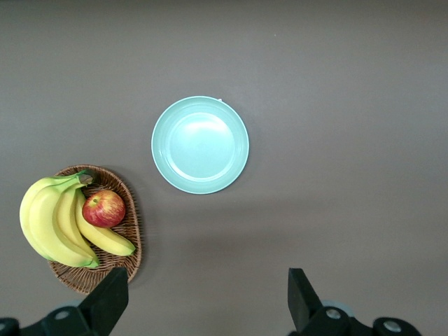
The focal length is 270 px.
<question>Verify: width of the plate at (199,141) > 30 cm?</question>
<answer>No.</answer>
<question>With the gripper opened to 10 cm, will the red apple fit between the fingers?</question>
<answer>Yes.</answer>
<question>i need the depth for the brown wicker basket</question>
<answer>Close to 58.8 cm.</answer>
